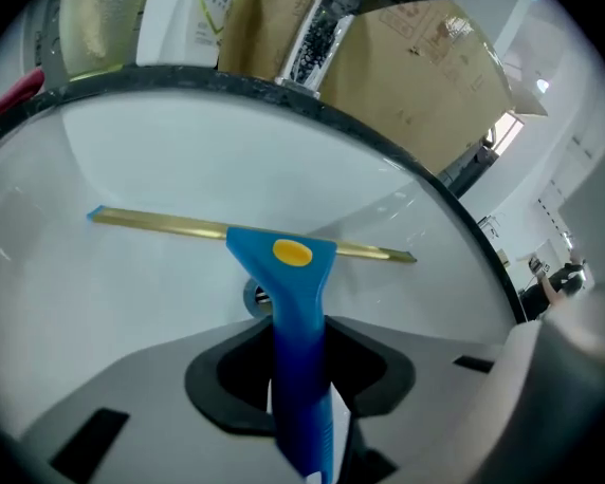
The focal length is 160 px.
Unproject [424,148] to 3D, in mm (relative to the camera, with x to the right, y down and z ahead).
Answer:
(257, -193, 259)

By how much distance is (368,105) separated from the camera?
183mm

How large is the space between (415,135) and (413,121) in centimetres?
3.6

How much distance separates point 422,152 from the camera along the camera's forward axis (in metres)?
0.270

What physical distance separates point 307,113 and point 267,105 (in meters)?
0.030

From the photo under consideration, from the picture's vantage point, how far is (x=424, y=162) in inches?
11.63

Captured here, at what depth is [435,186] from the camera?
0.191m

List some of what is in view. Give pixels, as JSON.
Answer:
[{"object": "drain", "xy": [258, 300]}]

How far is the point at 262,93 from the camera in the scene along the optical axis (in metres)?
0.079

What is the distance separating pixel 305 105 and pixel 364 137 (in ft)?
0.207

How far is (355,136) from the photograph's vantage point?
0.124 meters

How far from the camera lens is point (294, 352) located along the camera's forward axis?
8.4 cm

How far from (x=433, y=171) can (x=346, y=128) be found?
378mm

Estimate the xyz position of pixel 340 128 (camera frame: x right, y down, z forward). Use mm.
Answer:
(32, -94, 114)

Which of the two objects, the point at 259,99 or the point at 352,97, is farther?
the point at 352,97

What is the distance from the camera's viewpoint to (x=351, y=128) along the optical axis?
0.382 ft
